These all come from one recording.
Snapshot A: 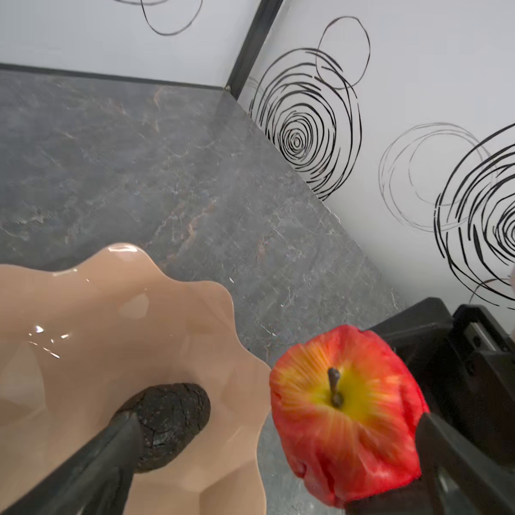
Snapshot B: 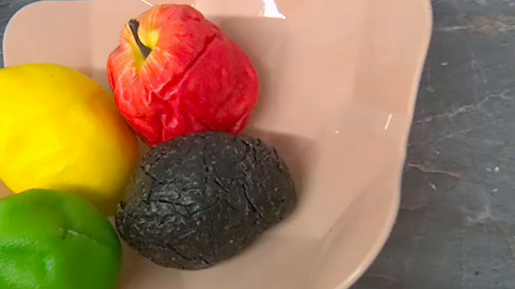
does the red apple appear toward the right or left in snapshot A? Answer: Right
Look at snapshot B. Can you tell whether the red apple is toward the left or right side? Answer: Left
